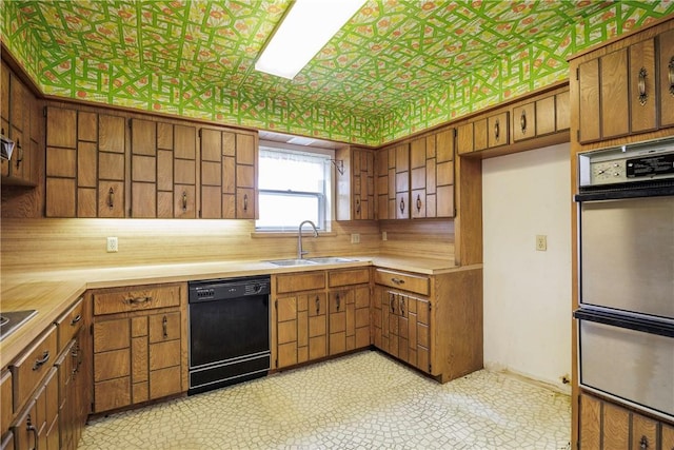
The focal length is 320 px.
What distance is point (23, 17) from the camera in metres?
1.93

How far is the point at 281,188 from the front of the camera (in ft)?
11.6

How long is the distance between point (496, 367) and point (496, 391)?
1.30ft

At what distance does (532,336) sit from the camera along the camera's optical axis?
8.61ft

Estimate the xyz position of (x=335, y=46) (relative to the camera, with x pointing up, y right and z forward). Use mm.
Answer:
(1283, -11, 2305)

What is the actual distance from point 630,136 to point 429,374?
2141 mm

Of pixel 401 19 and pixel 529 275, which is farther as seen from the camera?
pixel 529 275

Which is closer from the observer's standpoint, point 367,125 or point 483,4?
point 483,4

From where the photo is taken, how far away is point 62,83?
92.3 inches

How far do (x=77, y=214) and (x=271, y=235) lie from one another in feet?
5.26

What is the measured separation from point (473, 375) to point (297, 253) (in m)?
2.04

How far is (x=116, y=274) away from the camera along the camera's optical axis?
235cm

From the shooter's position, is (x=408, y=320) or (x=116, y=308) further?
(x=408, y=320)

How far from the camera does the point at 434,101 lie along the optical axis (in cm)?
309

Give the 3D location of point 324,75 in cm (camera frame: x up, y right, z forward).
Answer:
(128, -10, 274)

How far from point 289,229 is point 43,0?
8.12 feet

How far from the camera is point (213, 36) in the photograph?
217 cm

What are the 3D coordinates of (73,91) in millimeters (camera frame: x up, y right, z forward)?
(993, -1958, 2373)

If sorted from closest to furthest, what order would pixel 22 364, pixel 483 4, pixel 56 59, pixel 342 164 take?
pixel 22 364
pixel 483 4
pixel 56 59
pixel 342 164

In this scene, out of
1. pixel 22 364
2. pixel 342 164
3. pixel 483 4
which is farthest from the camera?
pixel 342 164

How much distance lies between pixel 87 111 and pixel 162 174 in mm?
662

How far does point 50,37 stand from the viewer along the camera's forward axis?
2.14 m

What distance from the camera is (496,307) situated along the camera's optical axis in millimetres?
2861
